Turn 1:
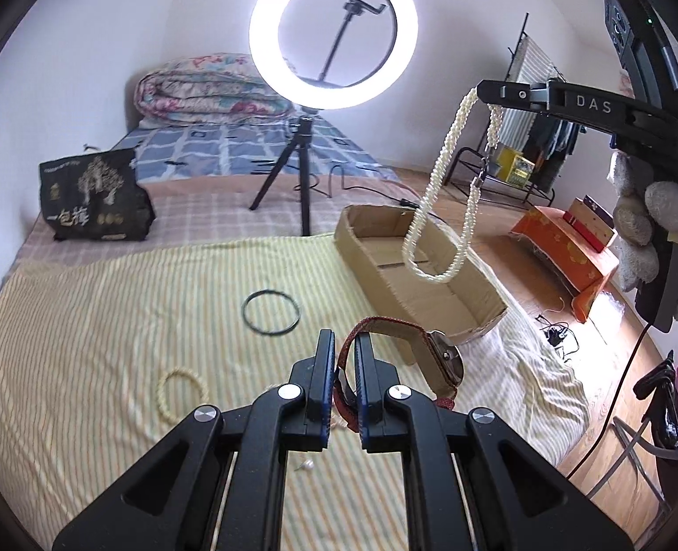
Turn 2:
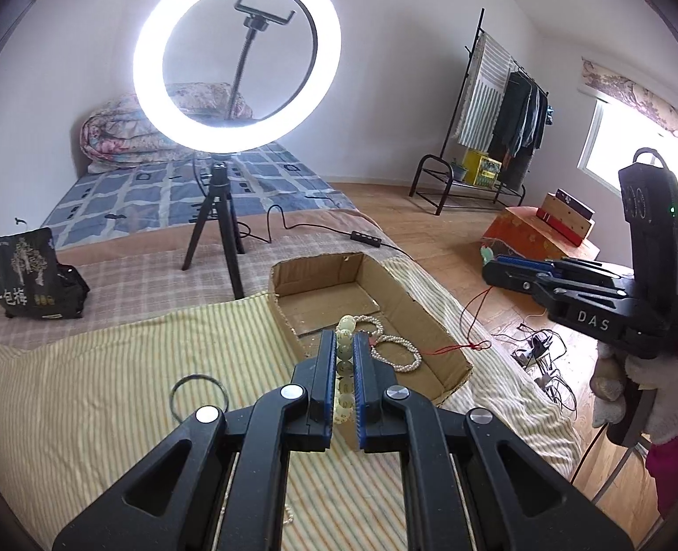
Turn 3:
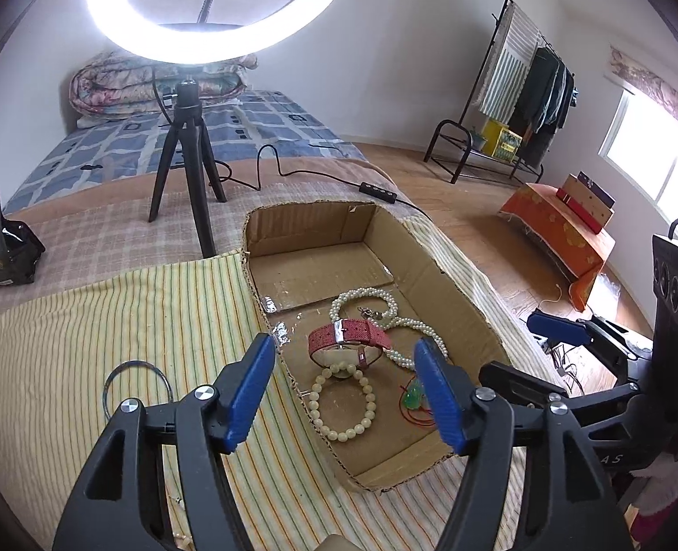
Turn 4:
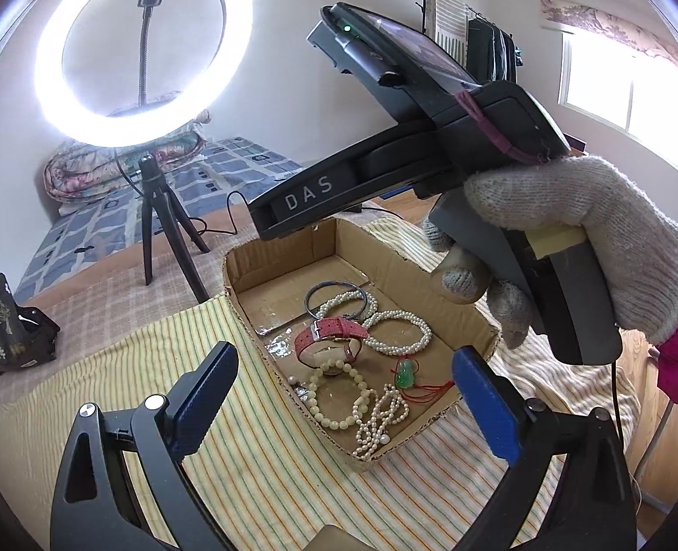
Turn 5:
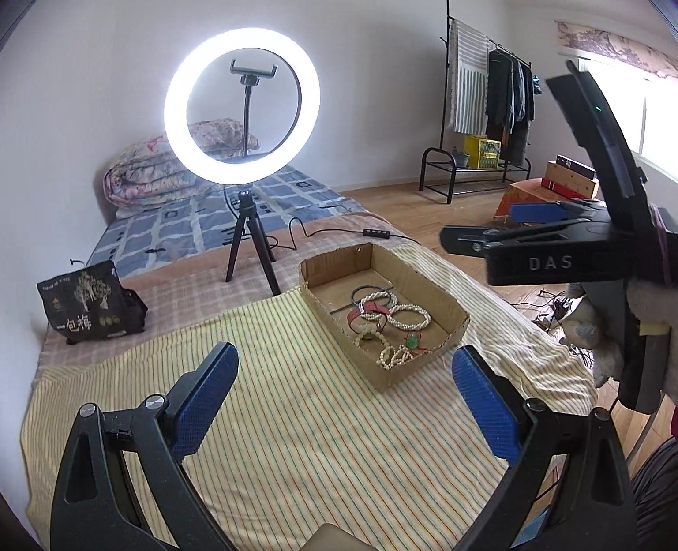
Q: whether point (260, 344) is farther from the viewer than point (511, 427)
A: yes
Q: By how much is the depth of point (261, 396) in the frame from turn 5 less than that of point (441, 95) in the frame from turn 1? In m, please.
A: 1.287m
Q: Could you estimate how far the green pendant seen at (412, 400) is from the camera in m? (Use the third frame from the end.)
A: 0.211m
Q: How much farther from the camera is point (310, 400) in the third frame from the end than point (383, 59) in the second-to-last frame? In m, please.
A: 0.120m
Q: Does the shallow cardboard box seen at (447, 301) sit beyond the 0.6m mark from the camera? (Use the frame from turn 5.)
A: no
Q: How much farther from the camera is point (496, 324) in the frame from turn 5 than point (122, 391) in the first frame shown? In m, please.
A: 0.235m
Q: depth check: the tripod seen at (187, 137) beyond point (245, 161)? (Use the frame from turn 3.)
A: no
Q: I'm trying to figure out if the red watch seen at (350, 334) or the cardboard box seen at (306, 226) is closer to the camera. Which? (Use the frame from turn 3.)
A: the red watch
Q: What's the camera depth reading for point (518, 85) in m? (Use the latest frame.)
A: 1.478m
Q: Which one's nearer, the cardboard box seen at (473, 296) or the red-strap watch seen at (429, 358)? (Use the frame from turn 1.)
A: the red-strap watch
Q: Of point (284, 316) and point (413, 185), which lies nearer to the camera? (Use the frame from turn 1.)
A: point (284, 316)
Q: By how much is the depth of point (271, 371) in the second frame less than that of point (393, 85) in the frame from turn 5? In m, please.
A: 1.364m
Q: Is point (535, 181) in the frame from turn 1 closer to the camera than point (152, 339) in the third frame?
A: no
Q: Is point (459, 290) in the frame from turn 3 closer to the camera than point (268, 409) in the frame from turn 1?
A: no
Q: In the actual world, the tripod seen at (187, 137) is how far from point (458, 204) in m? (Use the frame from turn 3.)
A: 1.485m
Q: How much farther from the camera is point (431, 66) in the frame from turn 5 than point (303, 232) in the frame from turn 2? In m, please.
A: 1.086m
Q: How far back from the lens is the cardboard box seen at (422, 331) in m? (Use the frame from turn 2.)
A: 0.361m
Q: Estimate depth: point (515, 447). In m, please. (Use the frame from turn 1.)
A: 0.046m
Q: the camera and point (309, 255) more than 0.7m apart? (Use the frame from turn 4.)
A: no
